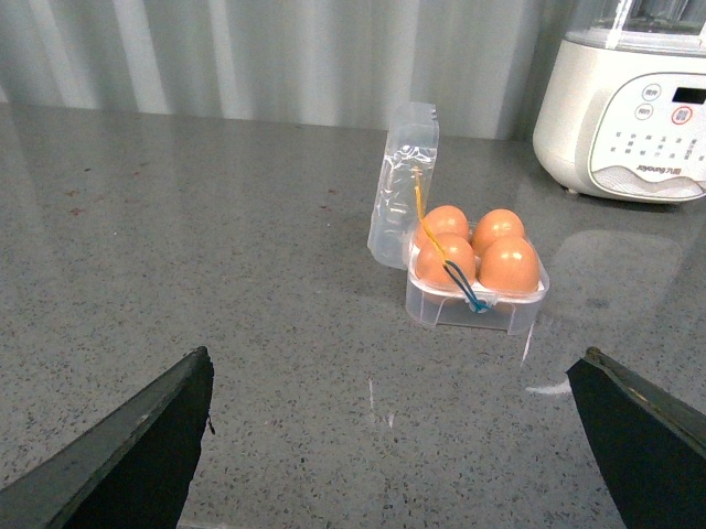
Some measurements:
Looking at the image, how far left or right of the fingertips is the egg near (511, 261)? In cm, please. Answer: right by 9.9 cm
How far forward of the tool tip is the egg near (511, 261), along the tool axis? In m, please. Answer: roughly 0.183 m
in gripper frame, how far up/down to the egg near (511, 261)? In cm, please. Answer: down by 7.3 cm
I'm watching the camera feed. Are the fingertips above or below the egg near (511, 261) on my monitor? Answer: below
